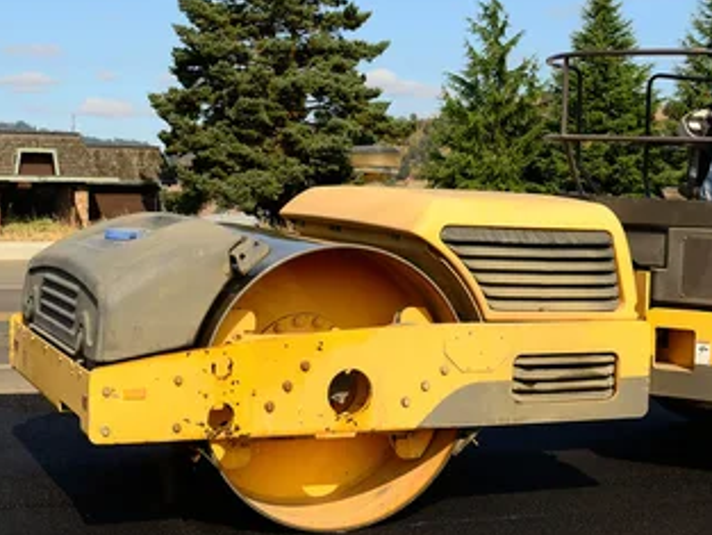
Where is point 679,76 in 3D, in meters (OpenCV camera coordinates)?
(1.68, -0.99, 6.87)

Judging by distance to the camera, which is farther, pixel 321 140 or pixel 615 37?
pixel 321 140

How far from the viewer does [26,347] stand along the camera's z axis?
5.80 meters

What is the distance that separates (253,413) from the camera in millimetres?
4941

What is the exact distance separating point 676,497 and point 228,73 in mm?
35848

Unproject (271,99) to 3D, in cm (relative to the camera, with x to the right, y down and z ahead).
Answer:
(-255, -512, 4100)

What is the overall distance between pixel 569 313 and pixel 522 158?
27.4 m

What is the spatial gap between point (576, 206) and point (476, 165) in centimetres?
2738

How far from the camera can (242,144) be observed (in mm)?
41057

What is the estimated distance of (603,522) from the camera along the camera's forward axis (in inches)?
221

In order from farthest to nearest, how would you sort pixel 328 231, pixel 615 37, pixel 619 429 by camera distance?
pixel 615 37, pixel 619 429, pixel 328 231

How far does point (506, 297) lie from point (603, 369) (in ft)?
1.68

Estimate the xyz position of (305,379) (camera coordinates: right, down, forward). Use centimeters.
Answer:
(-18, 41, 498)

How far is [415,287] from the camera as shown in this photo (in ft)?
17.5

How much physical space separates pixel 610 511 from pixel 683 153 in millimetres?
2633

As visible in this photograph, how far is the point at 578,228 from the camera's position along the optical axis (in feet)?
17.7

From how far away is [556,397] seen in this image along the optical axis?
17.4 feet

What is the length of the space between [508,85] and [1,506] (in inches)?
1104

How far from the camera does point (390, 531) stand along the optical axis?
17.8ft

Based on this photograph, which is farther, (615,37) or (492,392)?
(615,37)

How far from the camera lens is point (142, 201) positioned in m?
52.6

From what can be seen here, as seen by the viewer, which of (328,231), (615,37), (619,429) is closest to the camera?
(328,231)

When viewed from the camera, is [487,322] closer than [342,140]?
Yes
